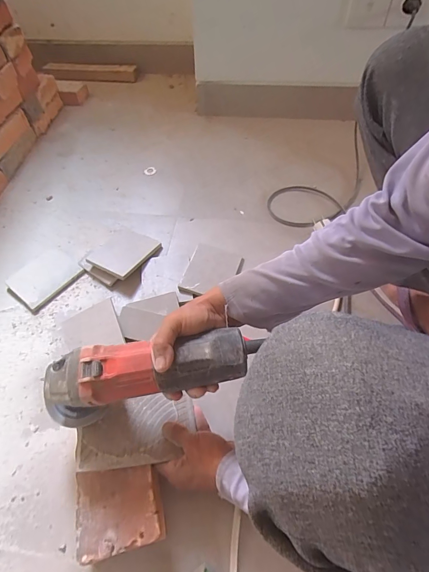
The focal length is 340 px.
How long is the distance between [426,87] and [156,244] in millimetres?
495

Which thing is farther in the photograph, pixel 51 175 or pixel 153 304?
pixel 51 175

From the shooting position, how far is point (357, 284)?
0.38m

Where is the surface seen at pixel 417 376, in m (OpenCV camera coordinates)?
(0.089, 0.039, 0.152)

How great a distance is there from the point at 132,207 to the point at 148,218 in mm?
52

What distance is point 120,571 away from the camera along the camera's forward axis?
42.1 centimetres

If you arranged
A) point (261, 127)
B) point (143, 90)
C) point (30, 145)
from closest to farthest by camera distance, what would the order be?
point (30, 145)
point (261, 127)
point (143, 90)

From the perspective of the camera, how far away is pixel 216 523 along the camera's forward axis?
0.45 meters

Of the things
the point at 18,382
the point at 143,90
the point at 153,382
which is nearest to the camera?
the point at 153,382

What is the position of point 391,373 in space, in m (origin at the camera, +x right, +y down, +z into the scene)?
(0.076, 0.037, 0.149)

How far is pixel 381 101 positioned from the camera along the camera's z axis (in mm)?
376

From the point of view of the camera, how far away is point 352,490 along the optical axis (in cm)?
13.7

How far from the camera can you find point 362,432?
0.14m

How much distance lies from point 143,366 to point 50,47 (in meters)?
1.12

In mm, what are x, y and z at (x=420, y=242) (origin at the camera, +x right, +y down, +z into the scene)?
(204, -43, 337)

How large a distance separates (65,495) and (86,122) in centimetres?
91.2

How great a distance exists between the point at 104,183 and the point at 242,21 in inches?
22.82

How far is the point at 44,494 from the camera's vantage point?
46.3 cm

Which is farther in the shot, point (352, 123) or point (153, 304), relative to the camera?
point (352, 123)

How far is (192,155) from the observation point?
85.7 cm

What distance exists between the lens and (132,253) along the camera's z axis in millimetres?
667

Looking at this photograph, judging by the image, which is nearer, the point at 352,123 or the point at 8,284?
the point at 8,284

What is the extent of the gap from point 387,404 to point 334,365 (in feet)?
0.08
